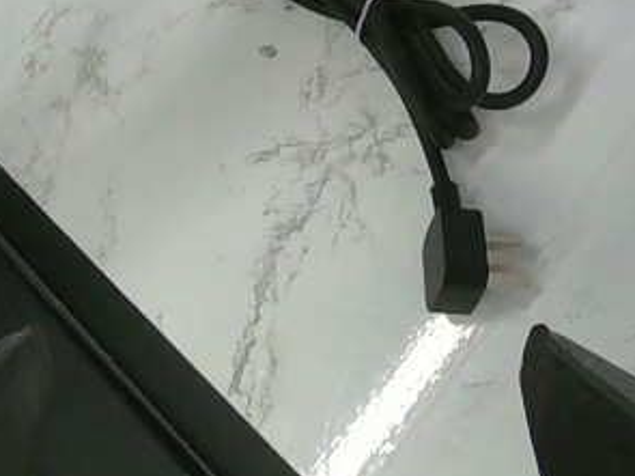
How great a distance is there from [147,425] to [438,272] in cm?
16.2

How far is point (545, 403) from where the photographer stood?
5.35 inches

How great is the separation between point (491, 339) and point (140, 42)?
0.247 metres

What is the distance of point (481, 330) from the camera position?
341 millimetres

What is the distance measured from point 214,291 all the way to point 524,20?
0.599 feet

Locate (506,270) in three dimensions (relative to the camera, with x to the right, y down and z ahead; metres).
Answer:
(0.076, 0.013, 0.342)

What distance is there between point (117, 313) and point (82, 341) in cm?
2.4

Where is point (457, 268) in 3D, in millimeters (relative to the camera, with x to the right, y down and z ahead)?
(51, 11, 313)

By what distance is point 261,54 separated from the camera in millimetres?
416

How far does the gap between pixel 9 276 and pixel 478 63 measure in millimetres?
277

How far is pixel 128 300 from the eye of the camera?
420 mm

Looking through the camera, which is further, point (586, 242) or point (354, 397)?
point (354, 397)

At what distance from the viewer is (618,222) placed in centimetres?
32.8

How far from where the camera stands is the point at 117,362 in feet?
1.371

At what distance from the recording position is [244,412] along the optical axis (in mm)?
375

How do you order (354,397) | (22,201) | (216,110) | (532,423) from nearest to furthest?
(532,423) < (354,397) < (216,110) < (22,201)

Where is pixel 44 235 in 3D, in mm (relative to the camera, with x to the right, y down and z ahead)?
(-149, -1, 454)

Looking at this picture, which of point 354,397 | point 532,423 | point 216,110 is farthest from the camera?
point 216,110

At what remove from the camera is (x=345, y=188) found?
1.248ft

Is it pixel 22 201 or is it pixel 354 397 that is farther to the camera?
pixel 22 201

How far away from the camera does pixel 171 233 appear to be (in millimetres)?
414

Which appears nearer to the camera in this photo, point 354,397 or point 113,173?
point 354,397

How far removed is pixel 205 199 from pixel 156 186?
32 millimetres
